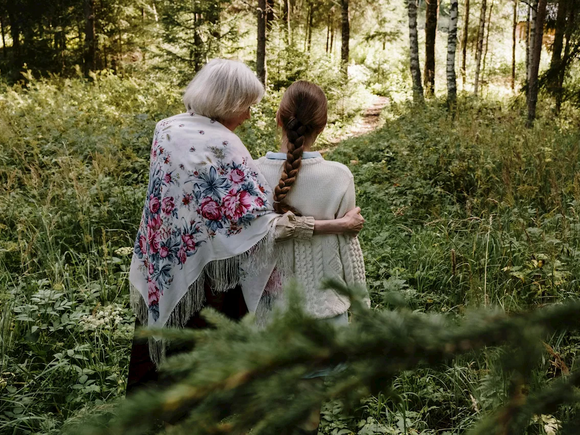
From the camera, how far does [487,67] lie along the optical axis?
28768mm

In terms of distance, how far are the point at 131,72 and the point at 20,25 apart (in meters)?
4.69

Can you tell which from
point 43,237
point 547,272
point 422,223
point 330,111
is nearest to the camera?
point 547,272

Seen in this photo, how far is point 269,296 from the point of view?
2.43 metres

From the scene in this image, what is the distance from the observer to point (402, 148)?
753 centimetres

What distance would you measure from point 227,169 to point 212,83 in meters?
0.44

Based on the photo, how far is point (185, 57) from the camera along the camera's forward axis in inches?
509

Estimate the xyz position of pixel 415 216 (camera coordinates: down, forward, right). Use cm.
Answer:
(-1, 542, 143)

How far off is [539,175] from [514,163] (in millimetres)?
366

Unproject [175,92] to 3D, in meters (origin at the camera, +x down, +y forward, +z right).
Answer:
(-3.40, 12.77, -3.11)

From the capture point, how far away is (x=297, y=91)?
232 cm

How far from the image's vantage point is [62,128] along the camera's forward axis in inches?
306

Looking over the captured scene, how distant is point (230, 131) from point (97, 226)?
8.69 feet

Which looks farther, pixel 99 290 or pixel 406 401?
pixel 99 290

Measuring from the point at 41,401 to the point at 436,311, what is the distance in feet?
8.91

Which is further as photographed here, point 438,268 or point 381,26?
point 381,26

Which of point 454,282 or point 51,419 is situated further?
point 454,282

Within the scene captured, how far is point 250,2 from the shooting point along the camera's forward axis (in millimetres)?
20333

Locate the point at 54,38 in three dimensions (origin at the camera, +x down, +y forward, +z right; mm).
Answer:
(-7155, 18703, -9418)

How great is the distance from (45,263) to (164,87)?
1073cm

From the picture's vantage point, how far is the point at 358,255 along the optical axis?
249 centimetres

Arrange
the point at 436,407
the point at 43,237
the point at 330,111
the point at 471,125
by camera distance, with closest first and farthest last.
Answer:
1. the point at 436,407
2. the point at 43,237
3. the point at 471,125
4. the point at 330,111

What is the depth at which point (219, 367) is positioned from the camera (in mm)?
540
